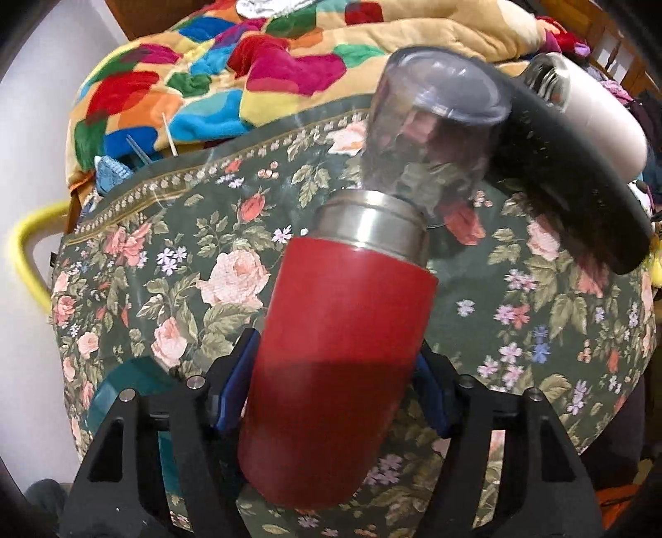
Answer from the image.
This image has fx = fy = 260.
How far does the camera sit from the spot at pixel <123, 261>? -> 166 mm
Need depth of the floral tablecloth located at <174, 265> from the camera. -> 158 mm
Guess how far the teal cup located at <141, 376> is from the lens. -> 97 mm
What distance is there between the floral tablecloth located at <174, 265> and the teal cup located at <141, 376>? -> 85 mm
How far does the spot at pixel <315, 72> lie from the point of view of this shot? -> 301 mm
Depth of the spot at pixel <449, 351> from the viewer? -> 125 mm
